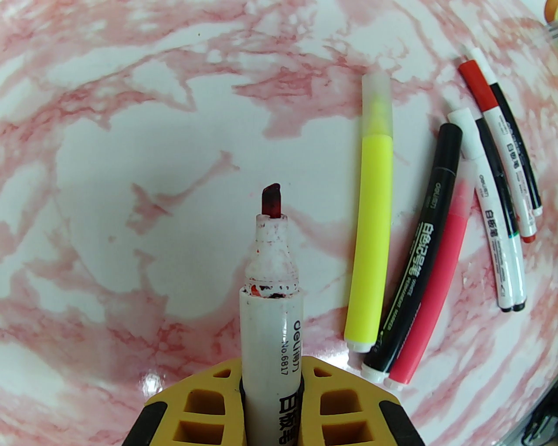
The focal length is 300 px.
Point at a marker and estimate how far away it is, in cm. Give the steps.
Position in the image: (272, 319)
Endpoints: (240, 316), (302, 314)
Apparent size = √((302 − 240)² + (316 − 314)²) = 62 px
Actual size ≈ 1.4 cm
Distance from the camera = focal length × actual size ÷ apparent size = 300 × 1.4 ÷ 62 = 6.8 cm
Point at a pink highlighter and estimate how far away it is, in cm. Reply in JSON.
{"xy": [440, 279], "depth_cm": 12.9}
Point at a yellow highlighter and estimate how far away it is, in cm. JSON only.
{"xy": [376, 166], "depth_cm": 12.3}
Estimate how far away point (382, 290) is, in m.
0.122
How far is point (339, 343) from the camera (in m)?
0.129
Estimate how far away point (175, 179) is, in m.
0.116
